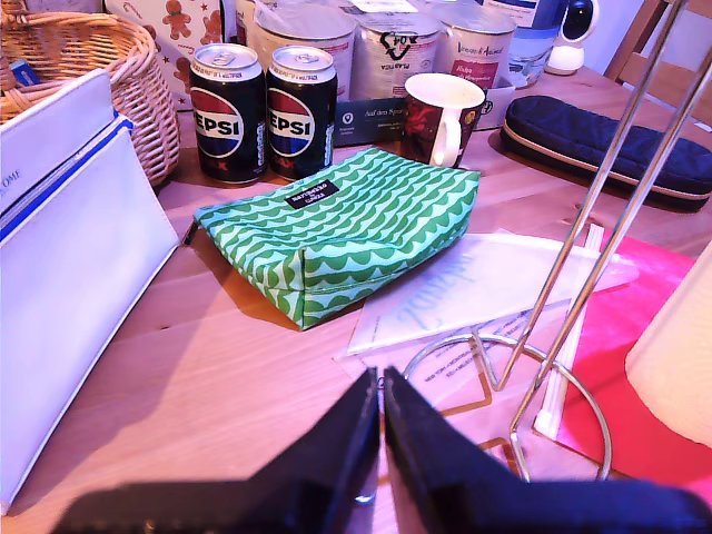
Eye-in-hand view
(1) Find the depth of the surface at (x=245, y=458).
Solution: About 293 millimetres.
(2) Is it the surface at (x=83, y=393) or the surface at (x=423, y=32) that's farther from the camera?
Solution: The surface at (x=423, y=32).
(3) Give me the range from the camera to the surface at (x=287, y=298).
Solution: About 356 millimetres.
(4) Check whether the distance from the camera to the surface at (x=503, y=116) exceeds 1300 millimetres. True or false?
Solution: False.
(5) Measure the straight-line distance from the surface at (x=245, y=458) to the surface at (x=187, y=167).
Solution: About 320 millimetres.
